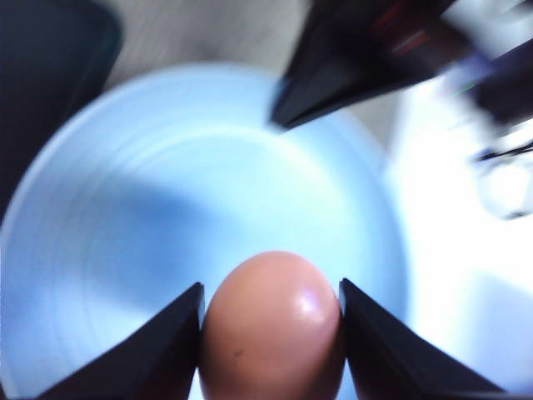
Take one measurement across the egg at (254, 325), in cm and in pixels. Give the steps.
True size ~ 3.7 cm
Edge pixels: (205, 325), (339, 325)
Size in the image = 339 - 205 = 134 px
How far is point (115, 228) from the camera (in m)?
0.22
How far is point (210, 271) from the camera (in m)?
0.23
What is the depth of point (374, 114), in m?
0.32
